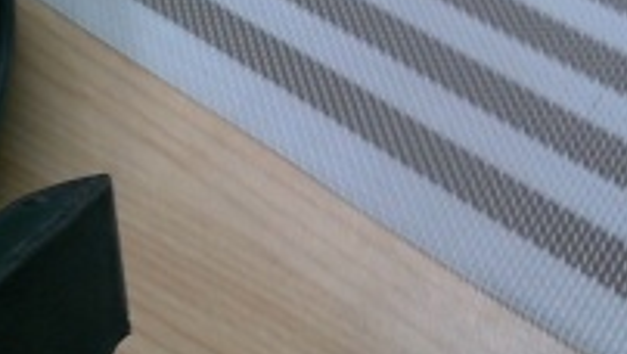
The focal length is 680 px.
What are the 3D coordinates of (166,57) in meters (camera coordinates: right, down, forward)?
(-0.037, -0.030, 0.174)

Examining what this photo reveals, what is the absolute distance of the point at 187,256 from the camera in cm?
14.9

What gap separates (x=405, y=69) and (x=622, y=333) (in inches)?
3.06

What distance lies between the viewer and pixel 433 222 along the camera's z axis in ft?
0.477

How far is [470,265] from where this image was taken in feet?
0.460

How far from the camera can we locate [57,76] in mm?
175

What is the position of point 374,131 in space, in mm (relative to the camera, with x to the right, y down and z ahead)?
(14, -11, 157)

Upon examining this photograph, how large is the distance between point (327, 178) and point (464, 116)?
36 mm

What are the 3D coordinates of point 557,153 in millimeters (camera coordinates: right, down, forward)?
(56, -5, 149)

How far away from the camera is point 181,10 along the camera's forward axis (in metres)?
0.180

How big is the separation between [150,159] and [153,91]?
0.063 feet

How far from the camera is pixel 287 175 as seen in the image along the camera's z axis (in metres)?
0.155

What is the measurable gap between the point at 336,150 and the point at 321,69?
23 mm

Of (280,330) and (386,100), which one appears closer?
(280,330)

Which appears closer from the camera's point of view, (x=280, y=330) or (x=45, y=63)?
(x=280, y=330)

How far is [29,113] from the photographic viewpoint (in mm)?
170

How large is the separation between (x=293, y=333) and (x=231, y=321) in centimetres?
1.3

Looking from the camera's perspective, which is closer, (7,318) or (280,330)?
(7,318)

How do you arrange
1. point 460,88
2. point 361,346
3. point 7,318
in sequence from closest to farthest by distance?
point 7,318 < point 361,346 < point 460,88

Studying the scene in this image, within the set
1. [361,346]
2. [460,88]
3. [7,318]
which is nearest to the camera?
[7,318]

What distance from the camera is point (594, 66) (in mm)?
159

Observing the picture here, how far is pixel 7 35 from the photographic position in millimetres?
147

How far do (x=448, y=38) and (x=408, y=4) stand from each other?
15 mm
